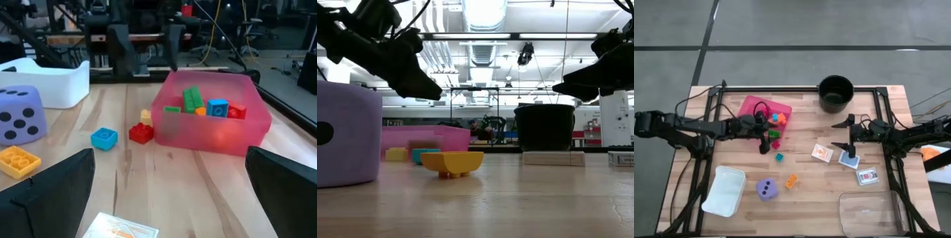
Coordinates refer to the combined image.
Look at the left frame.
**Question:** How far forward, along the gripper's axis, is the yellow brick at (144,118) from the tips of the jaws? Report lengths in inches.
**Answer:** 12.2 in ahead.

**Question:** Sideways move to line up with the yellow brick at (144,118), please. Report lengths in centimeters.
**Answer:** Maybe 2.9 cm to the left.

